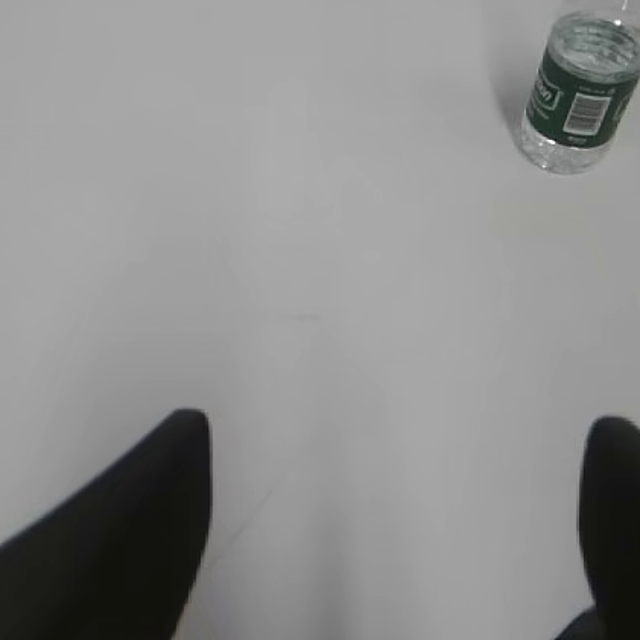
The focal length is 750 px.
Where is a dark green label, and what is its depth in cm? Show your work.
Pixel: (575, 111)
Opposite edges: (533, 91), (621, 115)
Apparent span = √((621 − 533)² + (115 − 91)²) = 91 px
Physical span ≈ 5.4 cm
Distance = focal length × physical span ÷ apparent span = 750 × 5.4 ÷ 91 = 44.5 cm
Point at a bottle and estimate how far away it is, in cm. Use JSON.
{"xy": [608, 23], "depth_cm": 41.7}
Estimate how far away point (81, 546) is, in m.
0.079
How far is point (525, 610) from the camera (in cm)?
31.4
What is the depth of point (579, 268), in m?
0.437
